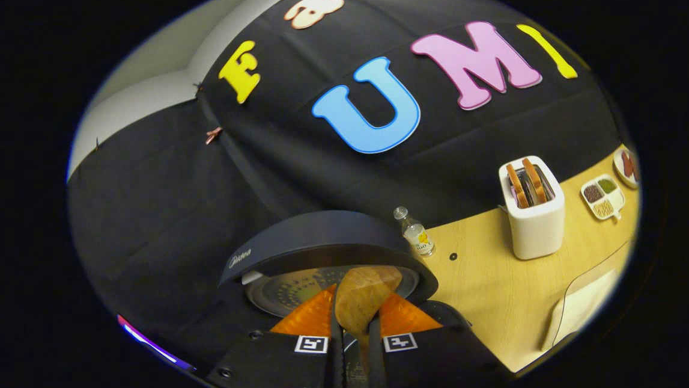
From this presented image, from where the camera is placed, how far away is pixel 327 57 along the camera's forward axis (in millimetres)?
476

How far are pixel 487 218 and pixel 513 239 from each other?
0.216 metres

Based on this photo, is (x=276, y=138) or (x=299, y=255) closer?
(x=299, y=255)

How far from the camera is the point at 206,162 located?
0.849 metres

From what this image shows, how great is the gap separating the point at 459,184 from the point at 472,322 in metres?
0.465

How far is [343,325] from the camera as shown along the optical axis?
0.081 meters

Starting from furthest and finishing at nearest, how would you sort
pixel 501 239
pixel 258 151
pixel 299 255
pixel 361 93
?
pixel 258 151
pixel 361 93
pixel 501 239
pixel 299 255

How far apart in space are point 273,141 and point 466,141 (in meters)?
0.725

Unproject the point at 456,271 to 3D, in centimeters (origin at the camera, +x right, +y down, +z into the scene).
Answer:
(29.6, 23.2, 40.9)

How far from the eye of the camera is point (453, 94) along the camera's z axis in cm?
40.6

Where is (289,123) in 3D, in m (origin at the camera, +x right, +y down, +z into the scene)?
(-0.218, -0.314, 0.687)

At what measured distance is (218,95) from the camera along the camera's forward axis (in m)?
0.731

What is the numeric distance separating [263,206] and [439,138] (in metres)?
0.913

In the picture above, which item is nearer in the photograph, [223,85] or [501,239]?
[501,239]

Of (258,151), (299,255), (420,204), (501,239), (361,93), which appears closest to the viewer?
(299,255)

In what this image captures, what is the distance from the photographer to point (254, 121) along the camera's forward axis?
2.481ft

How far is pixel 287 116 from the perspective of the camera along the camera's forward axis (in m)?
0.670

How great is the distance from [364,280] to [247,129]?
919mm

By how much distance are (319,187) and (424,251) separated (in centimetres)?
45.3

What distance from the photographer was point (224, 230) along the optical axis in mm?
801

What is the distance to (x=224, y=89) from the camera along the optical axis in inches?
27.59

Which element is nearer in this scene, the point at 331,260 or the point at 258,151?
the point at 331,260

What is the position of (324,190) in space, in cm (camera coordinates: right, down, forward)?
(-7.7, -1.3, 72.7)
